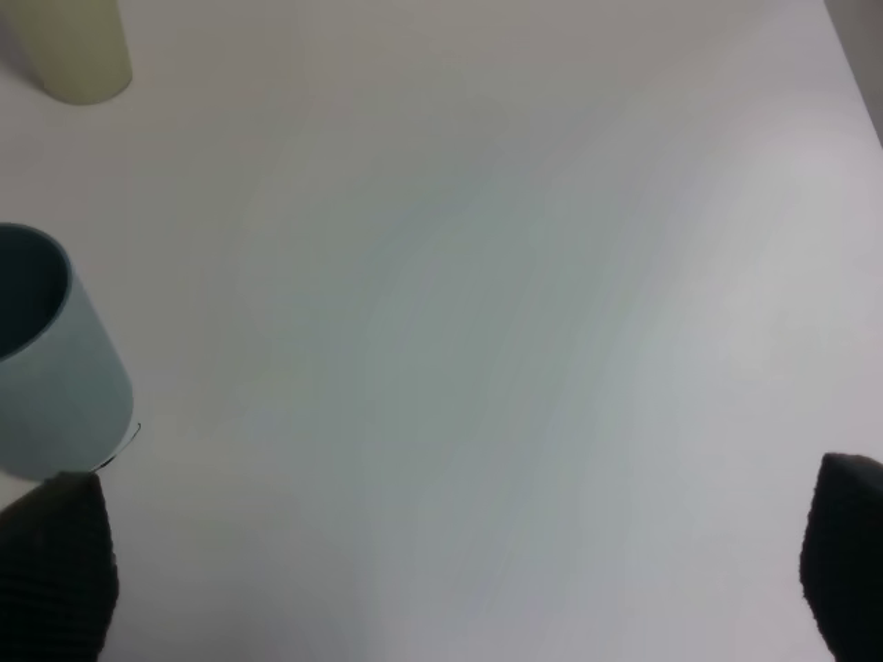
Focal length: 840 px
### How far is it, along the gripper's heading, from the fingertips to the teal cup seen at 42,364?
126 mm

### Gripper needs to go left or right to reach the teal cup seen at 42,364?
left

